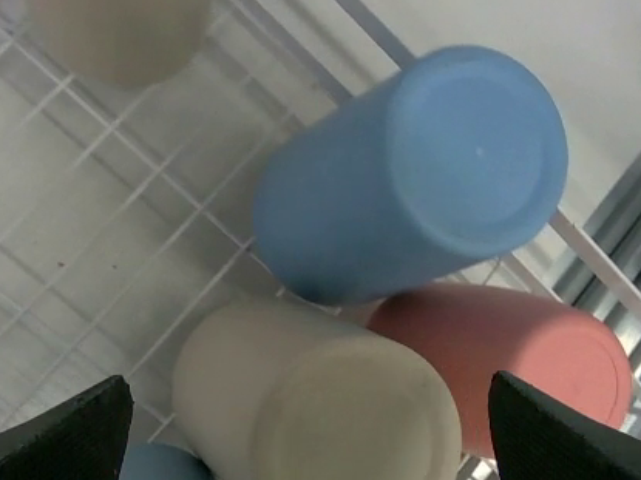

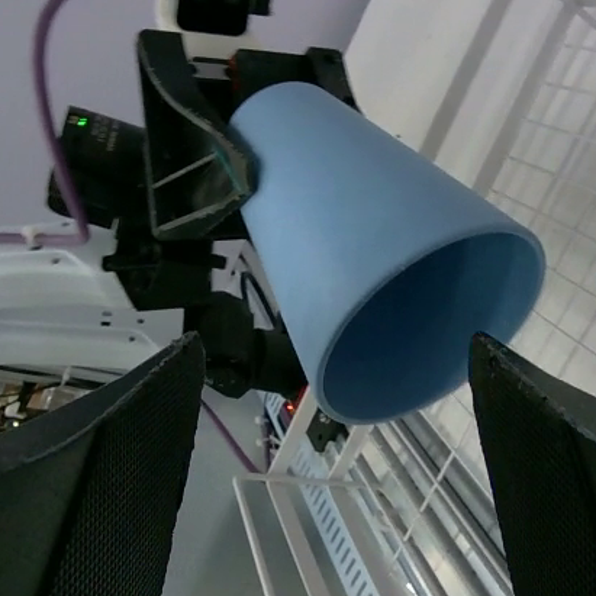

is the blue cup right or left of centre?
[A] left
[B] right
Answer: [B] right
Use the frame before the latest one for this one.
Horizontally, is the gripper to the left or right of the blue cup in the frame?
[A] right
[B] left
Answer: [B] left
